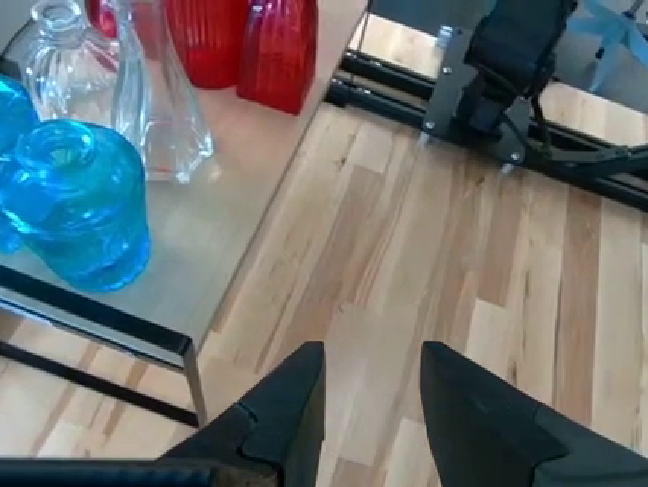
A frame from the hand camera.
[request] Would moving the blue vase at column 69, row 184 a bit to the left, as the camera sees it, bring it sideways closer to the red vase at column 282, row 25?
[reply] no
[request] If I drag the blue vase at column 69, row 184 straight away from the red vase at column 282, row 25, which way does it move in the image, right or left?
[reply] left
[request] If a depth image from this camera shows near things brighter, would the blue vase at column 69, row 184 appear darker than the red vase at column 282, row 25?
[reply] no
